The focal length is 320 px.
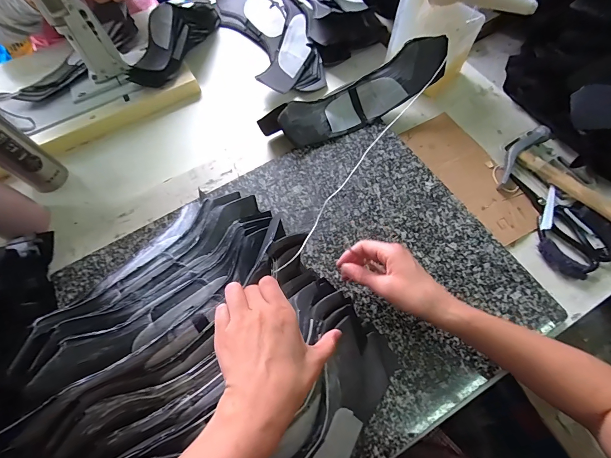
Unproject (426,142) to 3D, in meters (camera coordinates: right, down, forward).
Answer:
(0.219, -0.157, 0.574)

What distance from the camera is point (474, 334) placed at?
34.8 cm

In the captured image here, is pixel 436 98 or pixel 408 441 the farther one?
pixel 436 98

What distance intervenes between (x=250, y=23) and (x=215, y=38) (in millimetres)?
90

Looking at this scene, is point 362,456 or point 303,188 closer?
point 362,456

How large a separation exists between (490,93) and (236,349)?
25.87 inches

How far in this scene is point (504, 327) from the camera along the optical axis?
344mm

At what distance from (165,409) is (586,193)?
0.636 meters

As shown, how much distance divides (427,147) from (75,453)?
24.77 inches

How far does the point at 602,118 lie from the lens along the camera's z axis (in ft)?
1.669

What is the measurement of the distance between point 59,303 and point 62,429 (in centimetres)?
24.2

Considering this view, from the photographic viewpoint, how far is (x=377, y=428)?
38.4cm

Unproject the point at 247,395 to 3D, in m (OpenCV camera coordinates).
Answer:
(-0.046, 0.132, 0.250)

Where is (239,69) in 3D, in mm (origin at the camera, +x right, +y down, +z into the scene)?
(-145, -354, 701)

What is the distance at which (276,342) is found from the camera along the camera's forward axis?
27.9cm

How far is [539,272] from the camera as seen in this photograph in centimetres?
47.2

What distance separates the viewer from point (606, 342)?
28.64 inches

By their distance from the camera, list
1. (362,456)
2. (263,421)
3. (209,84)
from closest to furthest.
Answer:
(263,421)
(362,456)
(209,84)

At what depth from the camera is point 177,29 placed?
65.2cm

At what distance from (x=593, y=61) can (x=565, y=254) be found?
12.43 inches

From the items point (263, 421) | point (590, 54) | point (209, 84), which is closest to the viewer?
point (263, 421)

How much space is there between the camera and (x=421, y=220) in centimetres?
49.5

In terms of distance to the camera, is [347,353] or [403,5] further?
[403,5]
